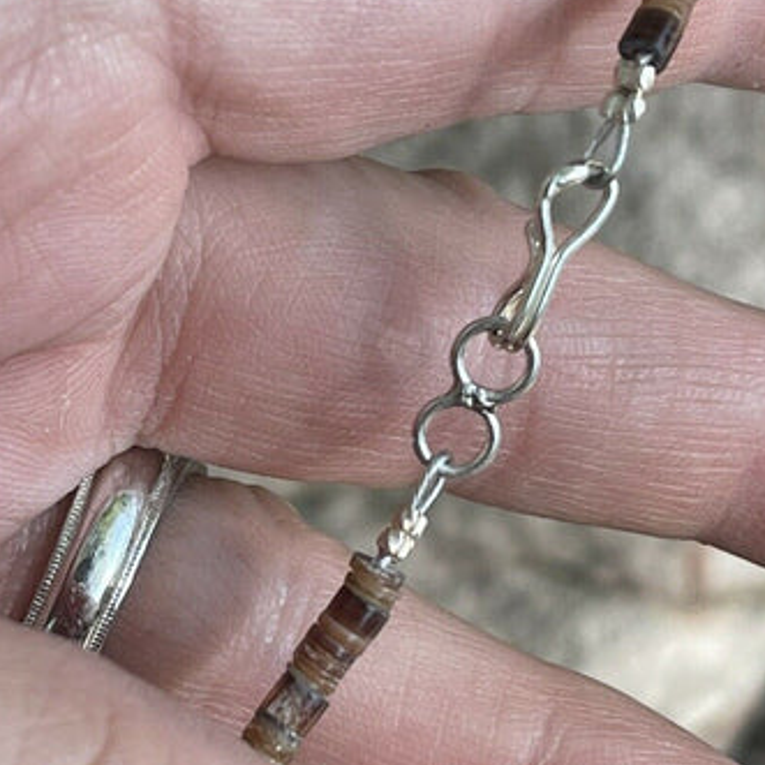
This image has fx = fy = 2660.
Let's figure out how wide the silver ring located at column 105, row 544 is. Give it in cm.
0.6cm
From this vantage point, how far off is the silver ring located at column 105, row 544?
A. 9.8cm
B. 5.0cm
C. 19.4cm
C. 19.4cm
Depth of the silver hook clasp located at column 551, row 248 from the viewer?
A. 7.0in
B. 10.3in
A. 7.0in
